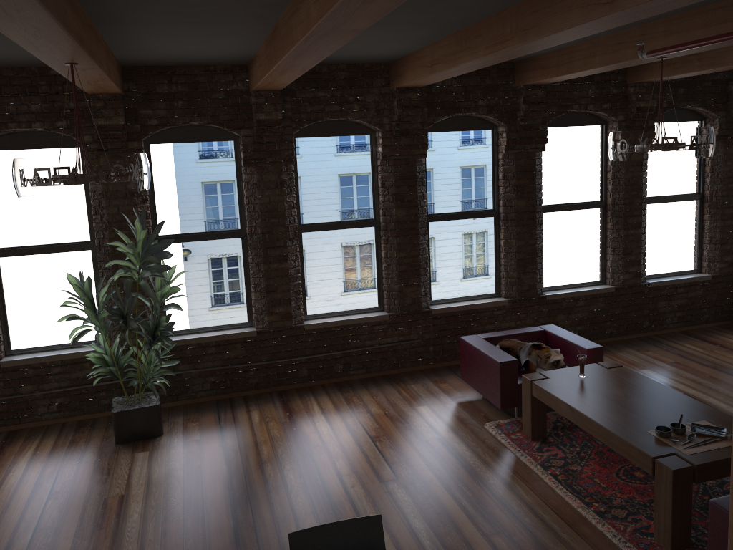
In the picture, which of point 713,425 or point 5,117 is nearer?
point 713,425

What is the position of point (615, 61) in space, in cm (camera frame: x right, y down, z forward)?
(213, -157, 543)

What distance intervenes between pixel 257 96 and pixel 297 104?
18.4 inches

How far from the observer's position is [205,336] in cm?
653

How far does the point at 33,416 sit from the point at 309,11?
5027mm

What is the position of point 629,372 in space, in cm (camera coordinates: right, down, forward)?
(221, 106, 533)

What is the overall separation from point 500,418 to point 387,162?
287 cm

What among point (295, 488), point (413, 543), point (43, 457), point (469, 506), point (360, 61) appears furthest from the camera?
point (360, 61)

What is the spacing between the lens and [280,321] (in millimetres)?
6726

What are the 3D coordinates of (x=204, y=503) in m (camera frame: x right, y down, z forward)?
(-1.19, 1.89, 4.65)

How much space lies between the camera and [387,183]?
6897 millimetres

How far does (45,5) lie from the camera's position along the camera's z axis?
2.56 m

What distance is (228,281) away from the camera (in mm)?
6693

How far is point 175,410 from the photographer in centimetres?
639

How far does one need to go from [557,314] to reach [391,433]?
3024mm

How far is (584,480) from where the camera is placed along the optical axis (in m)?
4.66

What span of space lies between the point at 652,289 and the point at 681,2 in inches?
223

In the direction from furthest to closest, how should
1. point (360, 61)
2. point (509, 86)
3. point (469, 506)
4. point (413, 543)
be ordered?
1. point (509, 86)
2. point (360, 61)
3. point (469, 506)
4. point (413, 543)

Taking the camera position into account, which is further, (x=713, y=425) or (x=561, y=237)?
(x=561, y=237)

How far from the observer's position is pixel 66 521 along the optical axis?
14.8ft

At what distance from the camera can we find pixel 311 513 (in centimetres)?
446

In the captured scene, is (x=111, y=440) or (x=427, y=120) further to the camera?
(x=427, y=120)

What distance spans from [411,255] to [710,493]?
362 centimetres
